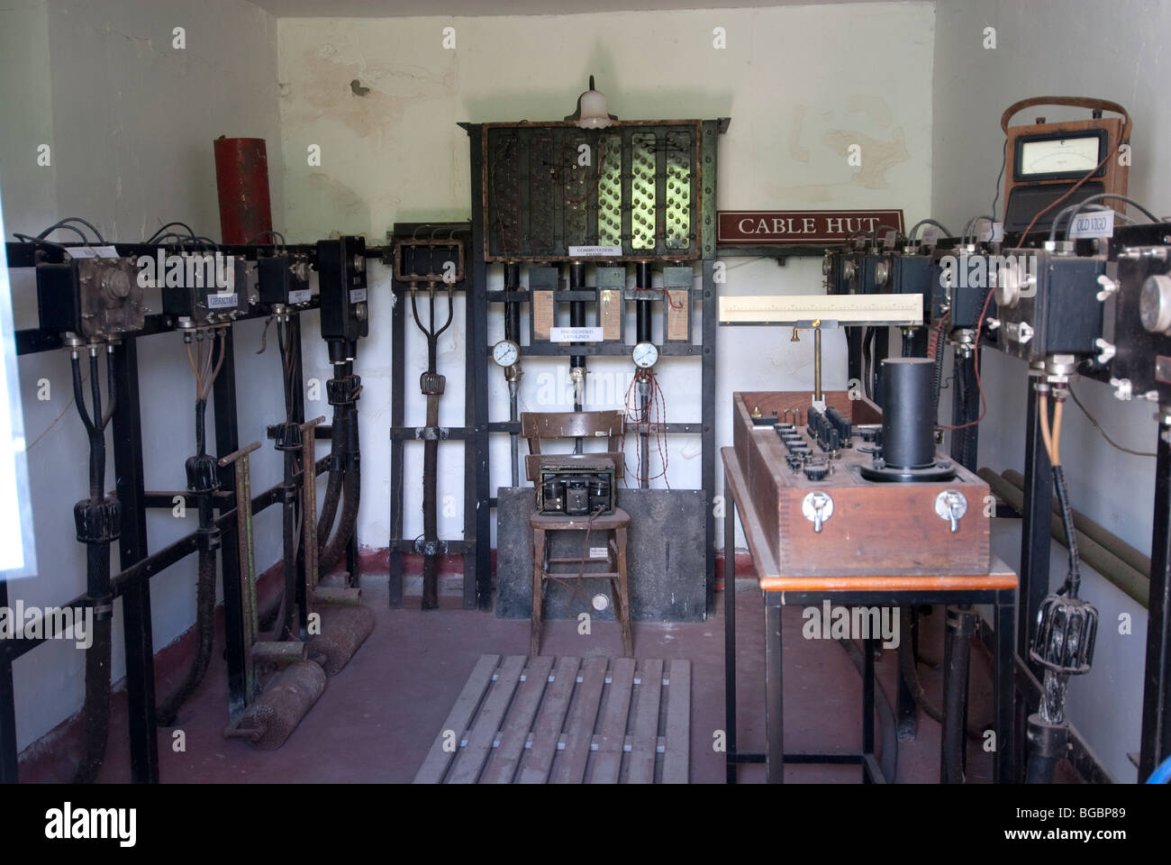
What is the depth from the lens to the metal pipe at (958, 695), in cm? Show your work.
Edges: (961, 607), (951, 783)
Actual size parallel to the image plane ≈ 38.1 cm
Size in the image = √((961 − 951)² + (783 − 607)²) = 176 px
Focal length ≈ 1070 px
Distance = focal length × actual size / size in the image = 1070 × 38.1 / 176 = 231.6 cm
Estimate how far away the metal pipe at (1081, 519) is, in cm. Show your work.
Edges: (1003, 471), (1150, 568)
Actual size parallel to the image plane ≈ 45.0 cm
Size in the image = √((1150 − 1003)² + (568 − 471)²) = 176 px
Distance = focal length × actual size / size in the image = 1070 × 45.0 / 176 = 273.6 cm
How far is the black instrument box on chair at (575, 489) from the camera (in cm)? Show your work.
Edges: (536, 485), (616, 485)
Actual size parallel to the image plane ≈ 30.7 cm
Size in the image = 616 − 536 = 80 px
Distance = focal length × actual size / size in the image = 1070 × 30.7 / 80 = 410.6 cm
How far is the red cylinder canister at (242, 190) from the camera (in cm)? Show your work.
Edges: (239, 137), (247, 244)
Actual size parallel to the image plane ≈ 37.9 cm
Size in the image = √((247 − 239)² + (244 − 137)²) = 107 px
Distance = focal length × actual size / size in the image = 1070 × 37.9 / 107 = 379.0 cm
